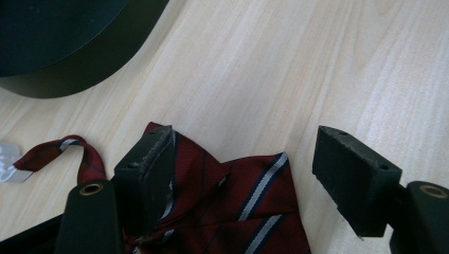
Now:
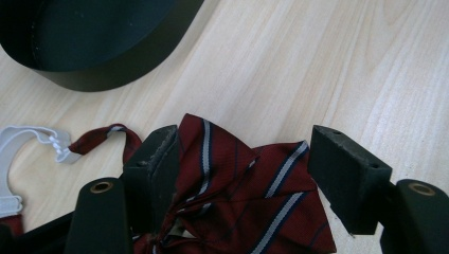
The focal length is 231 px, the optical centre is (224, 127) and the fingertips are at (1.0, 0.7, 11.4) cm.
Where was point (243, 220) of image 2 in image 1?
[212, 249]
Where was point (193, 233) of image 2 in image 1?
out of view
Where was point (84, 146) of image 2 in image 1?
[33, 162]
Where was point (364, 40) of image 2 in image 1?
[353, 33]
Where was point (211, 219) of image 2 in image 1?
[175, 248]
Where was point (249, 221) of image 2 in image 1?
[219, 250]
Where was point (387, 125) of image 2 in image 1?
[379, 132]
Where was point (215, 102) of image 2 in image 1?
[184, 108]
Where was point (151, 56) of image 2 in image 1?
[112, 56]
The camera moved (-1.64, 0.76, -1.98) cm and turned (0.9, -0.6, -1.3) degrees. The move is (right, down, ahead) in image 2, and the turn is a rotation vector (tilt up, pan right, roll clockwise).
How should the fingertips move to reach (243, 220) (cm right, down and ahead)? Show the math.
Match in image 1: (212, 249)
Lens distortion: small
Without the rotation = (212, 249) rotated by (-0.9, 0.6, 1.3) degrees = (212, 253)
Shift in y = 253 - 220 = 33 px
Pixels from centre = 253 - 127 = 126 px
Depth = (focal length * move down - pixels from centre * move ahead) / shift = (231 * 0.76 - 126 * (-1.98)) / 33 = (175.56 - (-249.48)) / 33 = 425.04 / 33 = 12.9 cm
Right of the camera = (x - centre x) * depth / focal length = (243 - 224) * 12.9 / 231 = 1.1 cm
Down from the camera = (y - centre y) * depth / focal length = (220 - 127) * 12.9 / 231 = 5.2 cm
From the fingertips = (right, down, depth) - fingertips = (1.1, 5.2, 12.9) - (1.0, 0.7, 11.4) = (0.1, 4.5, 1.5) cm
Between the fingers? no
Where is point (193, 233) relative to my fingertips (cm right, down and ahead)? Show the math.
Match in image 1: out of view, so can't triangulate
Depth ~ 12.7 cm
Right of the camera = (x - centre x) * depth / focal length = (193 - 224) * 12.7 / 231 = -1.7 cm
Down from the camera = (y - centre y) * depth / focal length = (233 - 127) * 12.7 / 231 = 5.8 cm
From the fingertips = (right, down, depth) - fingertips = (-1.7, 5.8, 12.7) - (1.0, 0.7, 11.4) = (-2.7, 5.1, 1.3) cm
Between the fingers? no
